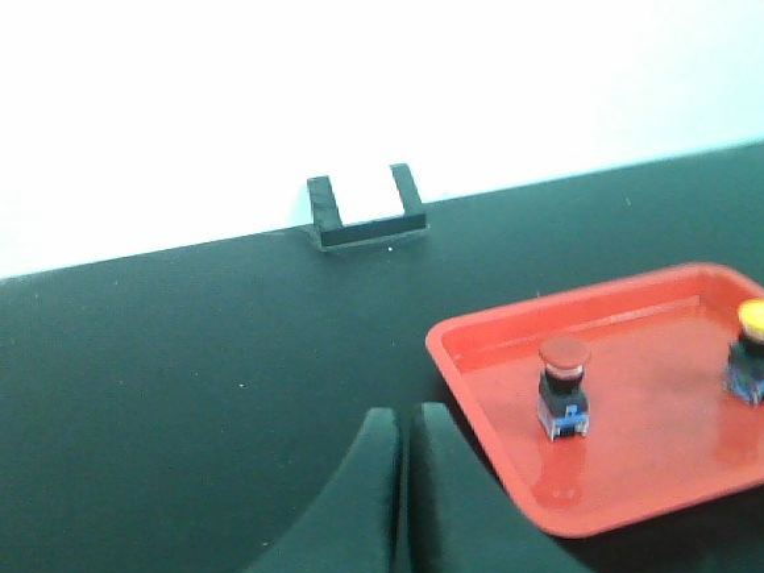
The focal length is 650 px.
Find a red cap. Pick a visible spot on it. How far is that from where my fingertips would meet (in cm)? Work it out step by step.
Where the fingertips would meet: at (409, 448), depth ≈ 12.0 cm
Red cap: at (563, 352), depth ≈ 48.7 cm
Forward = object depth − fingertip depth = 48.7 − 12.0 = 36.7 cm
Right of the fingertips ≈ 11.6 cm
Down from the fingertips ≈ 2.0 cm
Straight-line distance = √(forward² + right² + down²) = √(36.7² + 11.6² + 2.0²) = 38.5 cm
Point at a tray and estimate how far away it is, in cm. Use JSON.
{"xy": [672, 444], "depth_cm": 49.8}
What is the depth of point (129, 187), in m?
0.844
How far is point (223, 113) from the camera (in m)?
0.835
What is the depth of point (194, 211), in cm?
88.0
